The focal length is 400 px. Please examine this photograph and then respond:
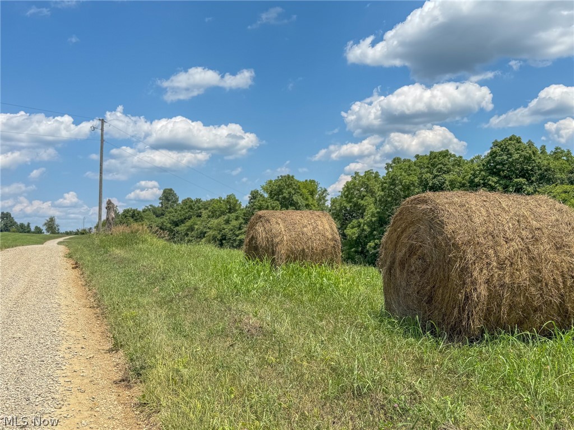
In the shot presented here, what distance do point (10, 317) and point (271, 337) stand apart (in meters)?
5.27

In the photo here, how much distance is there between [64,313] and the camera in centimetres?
788

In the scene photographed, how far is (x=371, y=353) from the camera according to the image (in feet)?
15.2

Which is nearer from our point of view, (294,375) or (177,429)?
(177,429)

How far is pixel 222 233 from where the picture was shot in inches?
1601

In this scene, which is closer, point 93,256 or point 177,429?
point 177,429

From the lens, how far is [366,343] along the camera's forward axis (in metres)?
5.05

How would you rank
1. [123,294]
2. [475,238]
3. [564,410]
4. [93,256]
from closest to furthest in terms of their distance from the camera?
[564,410]
[475,238]
[123,294]
[93,256]

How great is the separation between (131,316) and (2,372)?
6.89 feet

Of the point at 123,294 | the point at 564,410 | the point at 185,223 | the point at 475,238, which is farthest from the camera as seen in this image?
the point at 185,223

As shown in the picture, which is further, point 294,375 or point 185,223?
point 185,223

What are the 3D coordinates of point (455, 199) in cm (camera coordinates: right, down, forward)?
(250, -24, 598)

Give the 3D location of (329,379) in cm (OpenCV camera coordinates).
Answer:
(43, 166, 404)

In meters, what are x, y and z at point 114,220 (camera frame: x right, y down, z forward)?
(-13.05, 0.40, 30.36)

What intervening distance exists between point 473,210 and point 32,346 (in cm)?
671

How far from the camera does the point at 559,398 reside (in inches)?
145

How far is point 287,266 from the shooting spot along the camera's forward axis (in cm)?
1114

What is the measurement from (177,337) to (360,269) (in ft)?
26.1

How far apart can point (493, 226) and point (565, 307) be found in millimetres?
1490

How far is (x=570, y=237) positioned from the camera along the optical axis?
5645 mm

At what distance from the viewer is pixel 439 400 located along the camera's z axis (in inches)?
140

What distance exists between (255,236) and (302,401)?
890 cm

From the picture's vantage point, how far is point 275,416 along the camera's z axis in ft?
11.7
